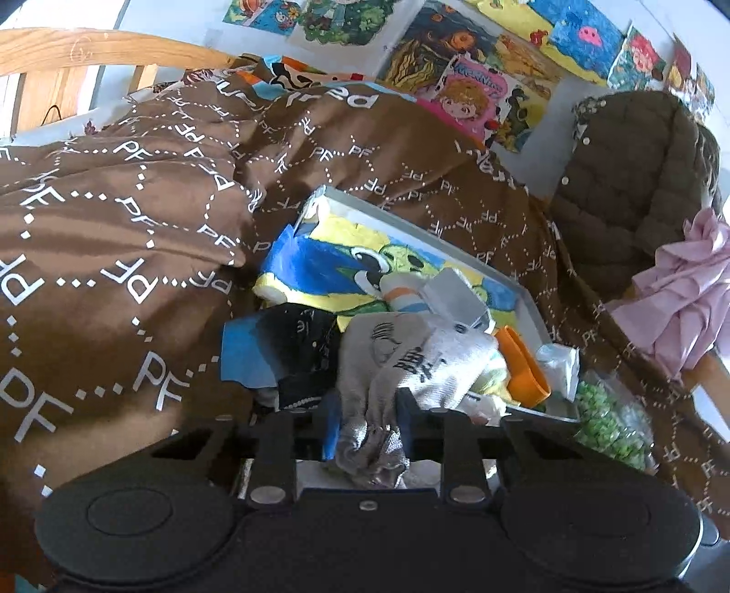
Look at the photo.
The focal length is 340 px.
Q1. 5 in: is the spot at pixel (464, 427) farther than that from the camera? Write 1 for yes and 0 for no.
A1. 0

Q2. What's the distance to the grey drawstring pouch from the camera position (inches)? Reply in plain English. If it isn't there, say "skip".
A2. Maybe 6.6 in.

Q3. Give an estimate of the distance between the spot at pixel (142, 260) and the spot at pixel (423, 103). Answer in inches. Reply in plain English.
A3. Estimated: 27.4 in.

